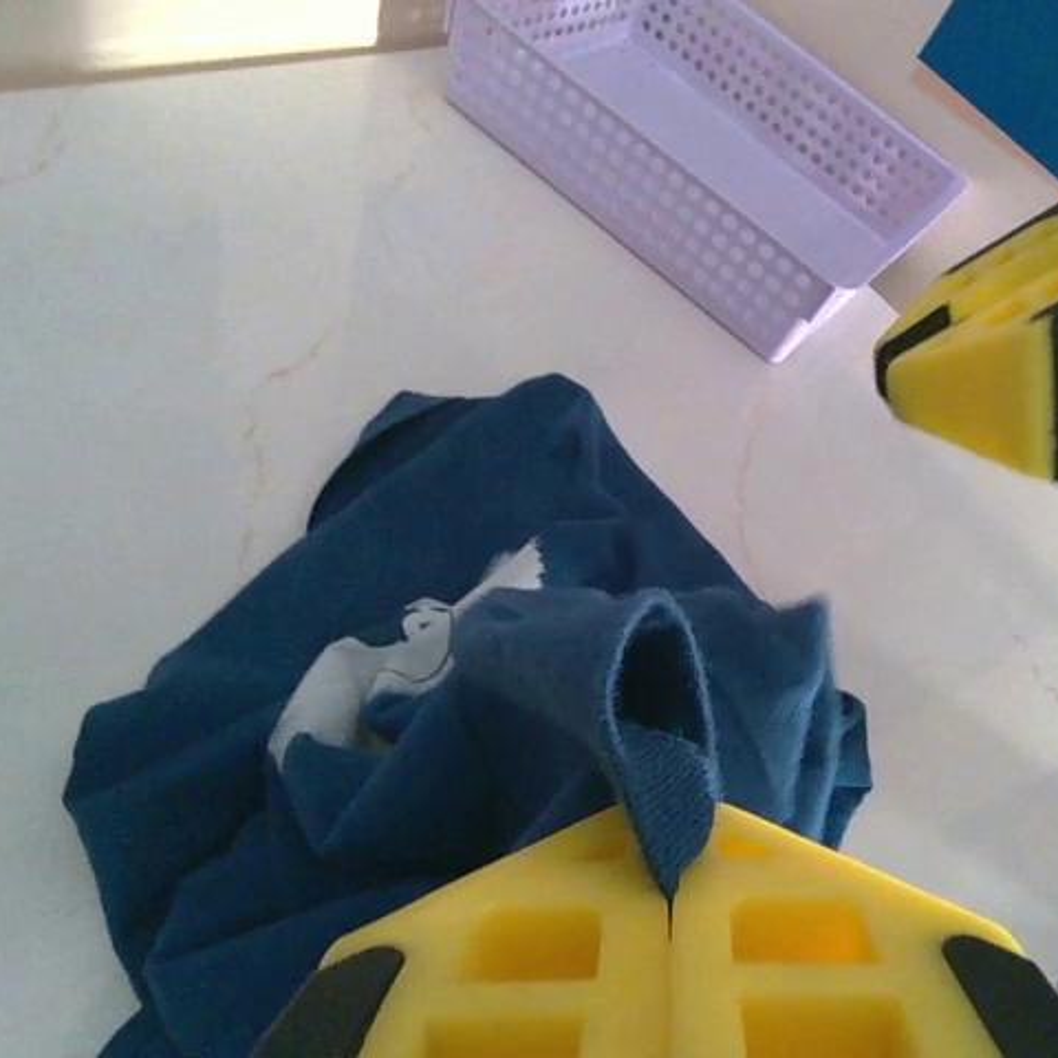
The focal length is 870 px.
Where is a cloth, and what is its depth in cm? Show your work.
Position in the image: (441, 585)
Edges: (71, 814), (735, 577)
Apparent span = √((735 - 71)² + (814 - 577)²) = 705 px
Actual span ≈ 28.8 cm
Distance from the camera = focal length × actual span / apparent span = 870 × 28.8 / 705 = 35.5 cm
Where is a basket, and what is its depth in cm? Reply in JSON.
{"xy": [715, 148], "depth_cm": 70.9}
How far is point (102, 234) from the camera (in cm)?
43.6
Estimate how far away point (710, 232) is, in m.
0.55
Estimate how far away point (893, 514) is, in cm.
54.9
